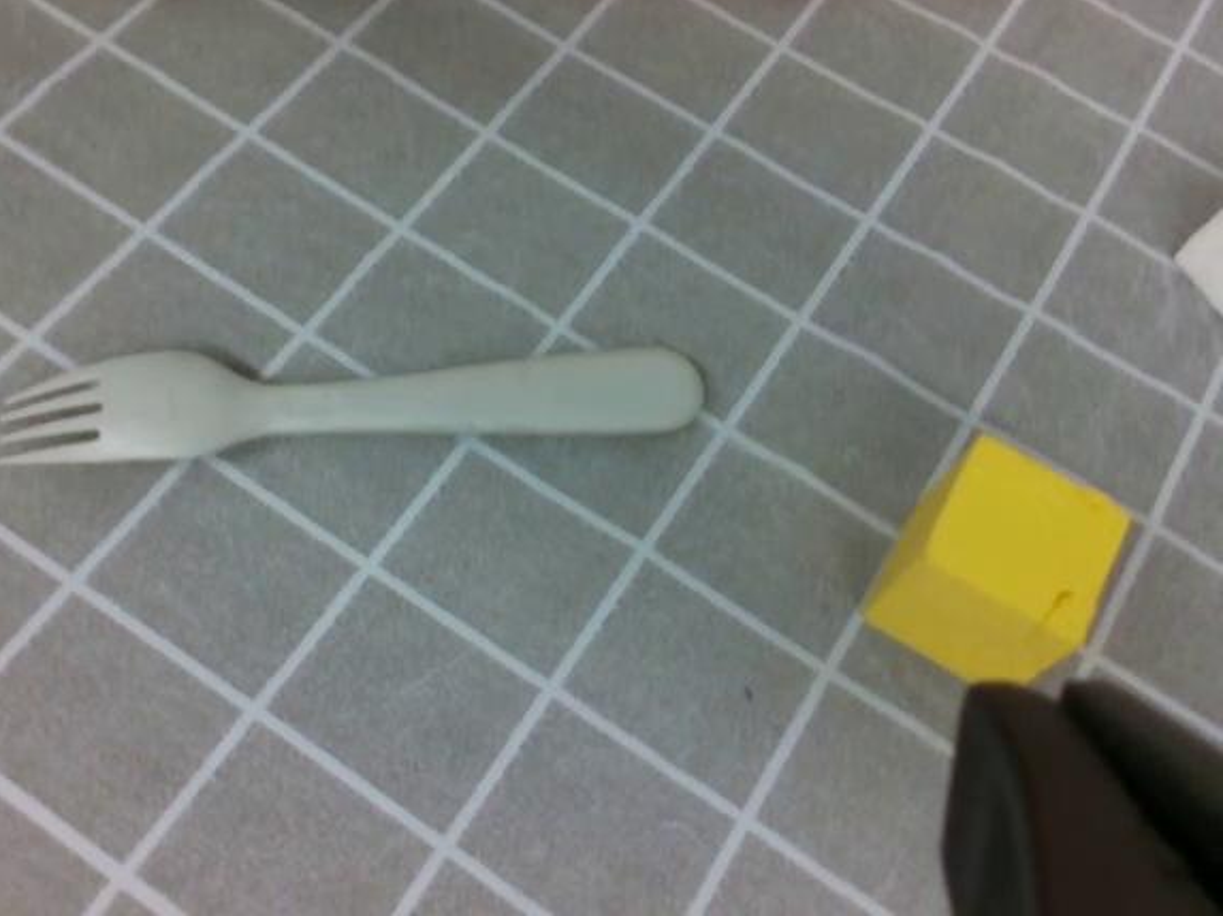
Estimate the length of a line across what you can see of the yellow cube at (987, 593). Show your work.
Real size ≈ 4.9 cm
Endpoints: (948, 671), (1052, 470)
Apparent size = √((1052 − 948)² + (671 − 470)²) = 226 px
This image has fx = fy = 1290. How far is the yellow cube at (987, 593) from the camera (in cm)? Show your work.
Depth = focal length × real size ÷ apparent size = 1290 × 4.9 ÷ 226 = 28.0 cm
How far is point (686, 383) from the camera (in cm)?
30.2
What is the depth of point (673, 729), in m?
0.272
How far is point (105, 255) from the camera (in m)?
0.306
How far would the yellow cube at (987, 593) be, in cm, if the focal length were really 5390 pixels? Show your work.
Depth = focal length × real size ÷ apparent size = 5390 × 4.9 ÷ 226 = 116.9 cm
